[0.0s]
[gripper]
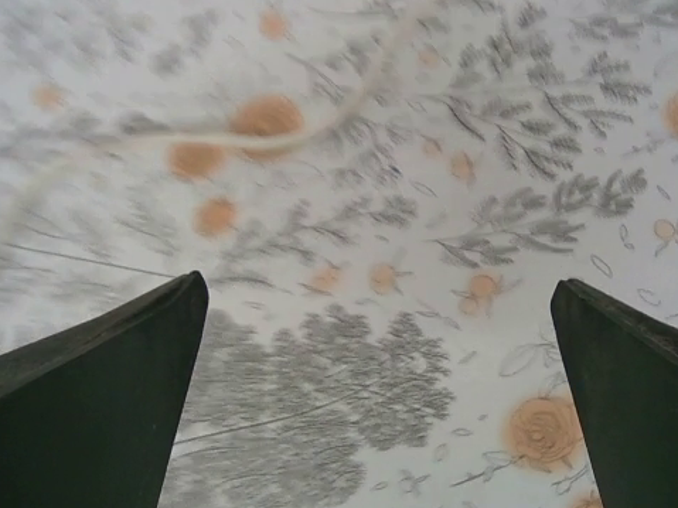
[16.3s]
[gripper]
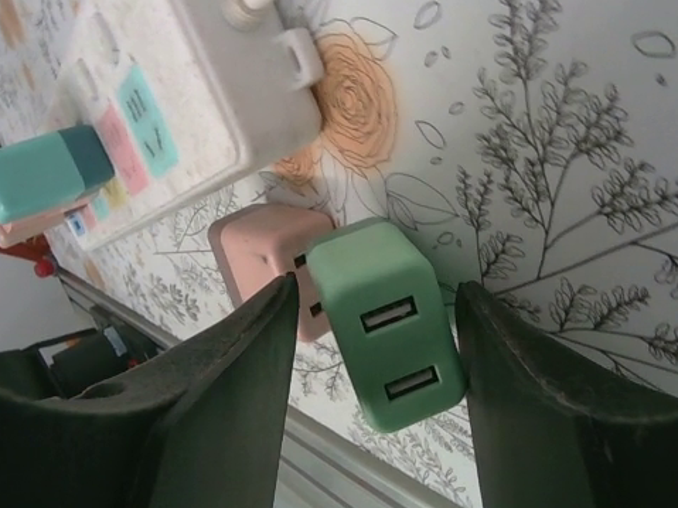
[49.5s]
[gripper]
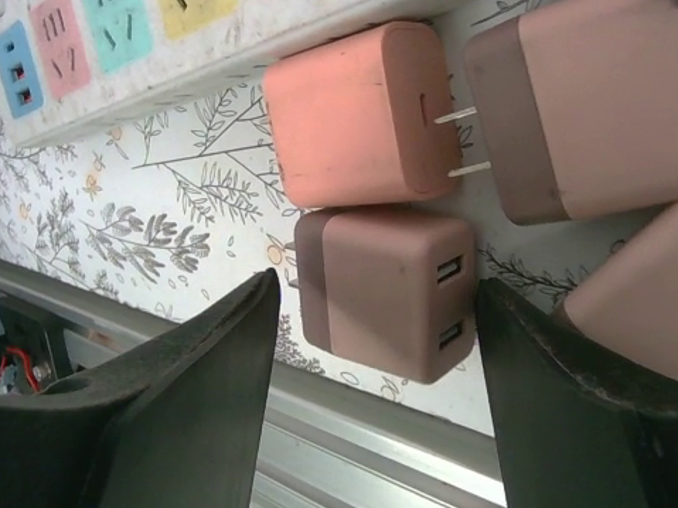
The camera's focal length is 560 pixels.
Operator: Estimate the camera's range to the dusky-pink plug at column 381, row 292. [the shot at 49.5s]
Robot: I'd estimate 0.138 m.
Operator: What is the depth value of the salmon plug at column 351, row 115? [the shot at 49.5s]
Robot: 0.129 m, roughly.
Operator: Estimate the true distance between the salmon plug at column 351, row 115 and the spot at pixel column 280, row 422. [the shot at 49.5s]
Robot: Somewhere around 0.151 m.
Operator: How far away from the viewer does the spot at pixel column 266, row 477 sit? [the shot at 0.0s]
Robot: Estimated at 0.254 m.
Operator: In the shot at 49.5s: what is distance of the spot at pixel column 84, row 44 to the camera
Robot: Looks like 0.195 m.
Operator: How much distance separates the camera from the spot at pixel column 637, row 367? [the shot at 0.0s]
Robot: 0.097 m from the camera.
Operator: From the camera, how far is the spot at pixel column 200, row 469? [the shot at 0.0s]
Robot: The spot at pixel column 200, row 469 sits about 0.260 m away.
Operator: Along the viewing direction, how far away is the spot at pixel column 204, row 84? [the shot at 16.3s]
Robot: Approximately 0.146 m.
